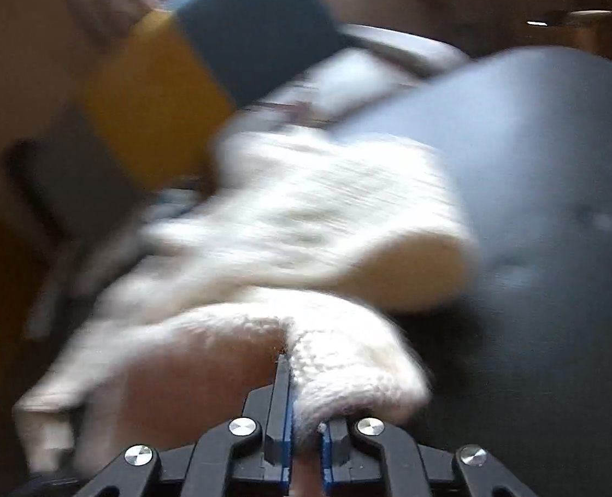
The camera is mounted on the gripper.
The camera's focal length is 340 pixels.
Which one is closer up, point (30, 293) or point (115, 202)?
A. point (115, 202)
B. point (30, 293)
A
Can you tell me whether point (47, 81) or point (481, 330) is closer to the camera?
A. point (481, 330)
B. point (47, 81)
A
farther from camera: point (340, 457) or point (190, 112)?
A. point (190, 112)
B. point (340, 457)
A
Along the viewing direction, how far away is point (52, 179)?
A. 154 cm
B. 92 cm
B
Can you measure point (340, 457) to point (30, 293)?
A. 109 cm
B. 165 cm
B
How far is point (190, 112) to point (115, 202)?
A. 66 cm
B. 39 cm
B
